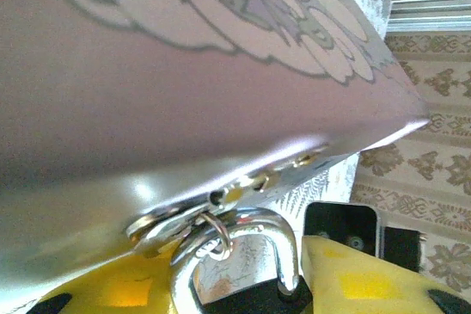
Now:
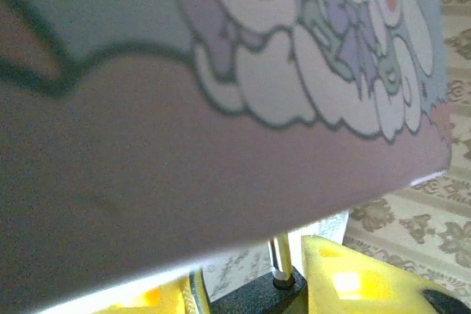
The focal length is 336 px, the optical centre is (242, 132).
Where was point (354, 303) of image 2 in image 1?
on the gripper
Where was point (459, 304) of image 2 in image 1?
on the gripper
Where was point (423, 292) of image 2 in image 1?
on the gripper
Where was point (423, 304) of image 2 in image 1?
on the gripper
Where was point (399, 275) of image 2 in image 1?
on the gripper
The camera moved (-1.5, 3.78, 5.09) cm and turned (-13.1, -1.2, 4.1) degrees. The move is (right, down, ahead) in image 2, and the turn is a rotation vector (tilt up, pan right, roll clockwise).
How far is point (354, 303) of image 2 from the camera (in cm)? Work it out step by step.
In image 1: it moves with the camera, so can't triangulate
Depth by eye: about 6.0 cm
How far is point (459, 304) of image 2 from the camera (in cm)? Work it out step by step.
In image 1: it moves with the camera, so can't triangulate
Depth by eye: about 5.9 cm
